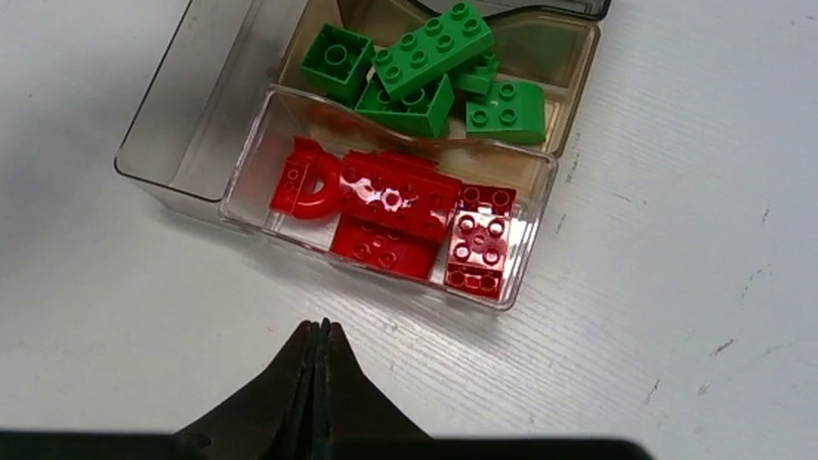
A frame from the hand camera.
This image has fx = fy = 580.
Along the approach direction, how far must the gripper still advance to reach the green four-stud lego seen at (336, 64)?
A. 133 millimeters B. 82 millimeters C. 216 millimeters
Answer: C
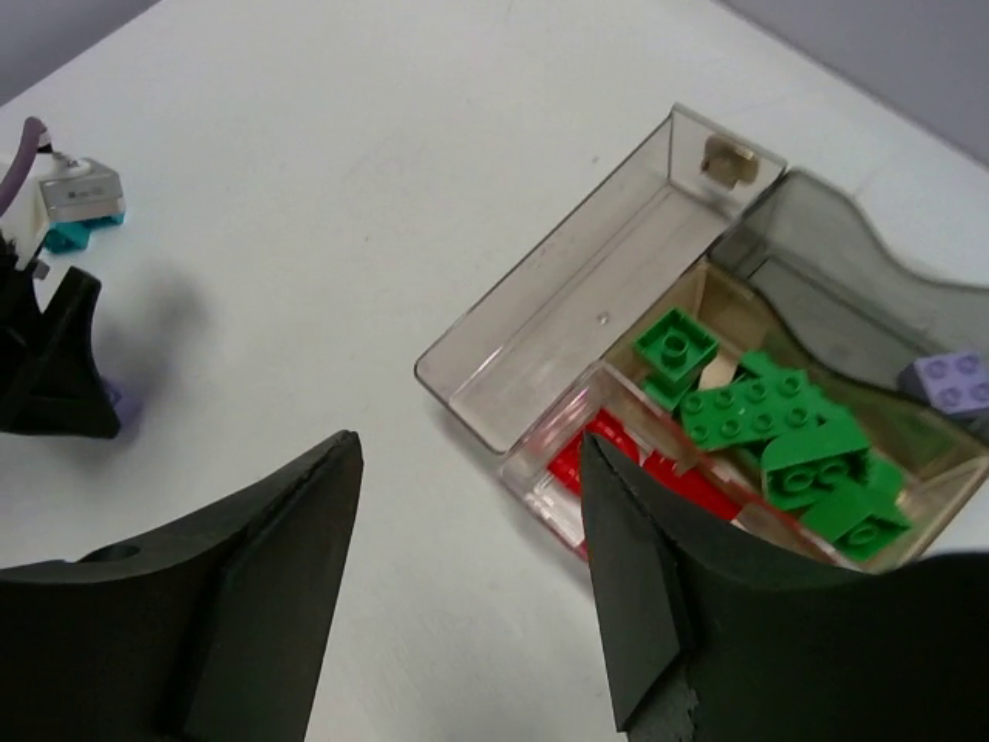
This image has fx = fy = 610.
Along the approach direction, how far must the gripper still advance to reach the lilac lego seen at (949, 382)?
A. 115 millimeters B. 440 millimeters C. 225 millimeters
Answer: A
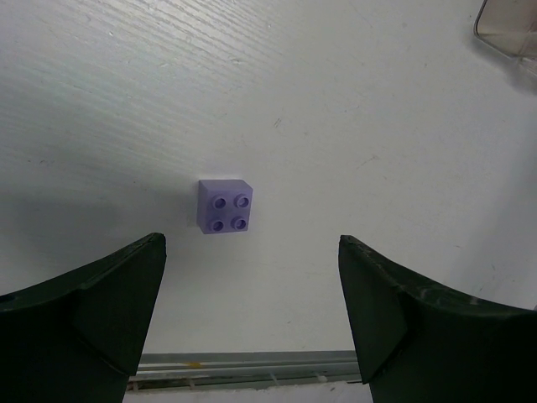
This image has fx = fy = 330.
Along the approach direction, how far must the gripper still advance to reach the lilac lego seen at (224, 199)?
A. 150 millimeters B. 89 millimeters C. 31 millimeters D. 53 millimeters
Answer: D
